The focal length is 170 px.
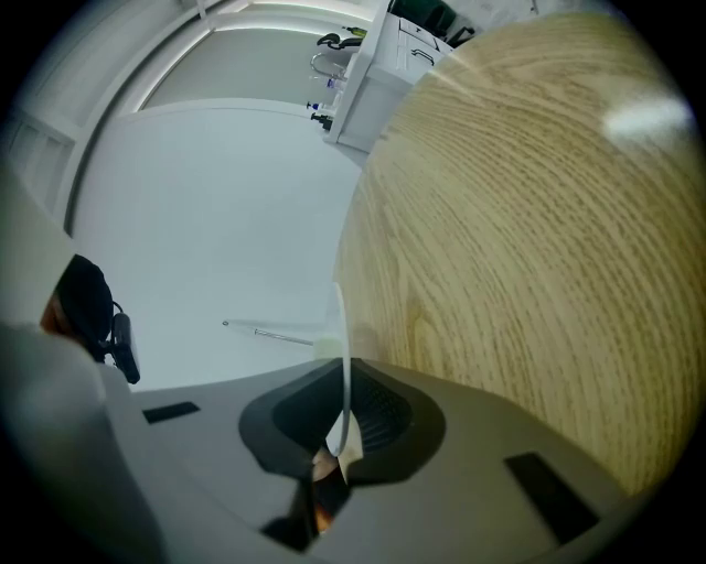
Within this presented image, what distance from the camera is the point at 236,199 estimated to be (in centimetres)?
62.6

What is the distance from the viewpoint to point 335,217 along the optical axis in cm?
77.3

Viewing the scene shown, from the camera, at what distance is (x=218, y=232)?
2.046 feet

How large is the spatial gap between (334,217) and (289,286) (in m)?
0.398

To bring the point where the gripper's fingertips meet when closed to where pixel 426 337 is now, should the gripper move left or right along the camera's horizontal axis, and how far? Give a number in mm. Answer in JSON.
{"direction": "right", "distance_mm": 58}

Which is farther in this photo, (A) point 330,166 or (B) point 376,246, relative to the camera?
(A) point 330,166

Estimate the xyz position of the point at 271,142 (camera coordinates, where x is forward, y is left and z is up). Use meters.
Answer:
(0.625, 0.391, 0.676)

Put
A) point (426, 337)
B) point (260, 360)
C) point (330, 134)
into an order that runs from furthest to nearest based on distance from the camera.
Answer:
point (260, 360) > point (330, 134) > point (426, 337)

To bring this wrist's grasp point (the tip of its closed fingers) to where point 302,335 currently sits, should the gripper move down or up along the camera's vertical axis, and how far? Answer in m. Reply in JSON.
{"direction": "down", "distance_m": 0.228}

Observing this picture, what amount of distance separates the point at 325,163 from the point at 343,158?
0.100 meters

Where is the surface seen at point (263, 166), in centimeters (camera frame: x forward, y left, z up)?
(63.6, 41.8, 53.6)

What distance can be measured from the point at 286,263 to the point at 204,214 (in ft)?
1.536

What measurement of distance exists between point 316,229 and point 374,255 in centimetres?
62.2

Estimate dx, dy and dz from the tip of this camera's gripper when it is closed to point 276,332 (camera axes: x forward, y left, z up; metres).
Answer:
(0.651, 0.366, -0.204)

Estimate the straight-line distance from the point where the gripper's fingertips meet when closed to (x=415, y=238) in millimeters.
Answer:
108

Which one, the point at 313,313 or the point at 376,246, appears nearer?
the point at 376,246

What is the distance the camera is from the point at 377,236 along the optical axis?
0.204 meters

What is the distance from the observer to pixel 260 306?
0.722 m

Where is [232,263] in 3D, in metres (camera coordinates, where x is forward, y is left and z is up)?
(0.661, 0.547, 0.075)

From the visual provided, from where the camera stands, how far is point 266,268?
2.333ft

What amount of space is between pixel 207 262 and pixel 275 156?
0.592 m

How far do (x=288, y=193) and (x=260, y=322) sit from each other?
627mm

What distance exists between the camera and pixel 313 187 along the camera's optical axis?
721 millimetres

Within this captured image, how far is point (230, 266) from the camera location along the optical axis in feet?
2.159

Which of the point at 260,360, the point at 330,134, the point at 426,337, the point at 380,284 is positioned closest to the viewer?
the point at 426,337

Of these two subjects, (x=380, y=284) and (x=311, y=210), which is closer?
(x=380, y=284)

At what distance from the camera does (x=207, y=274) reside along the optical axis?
0.629m
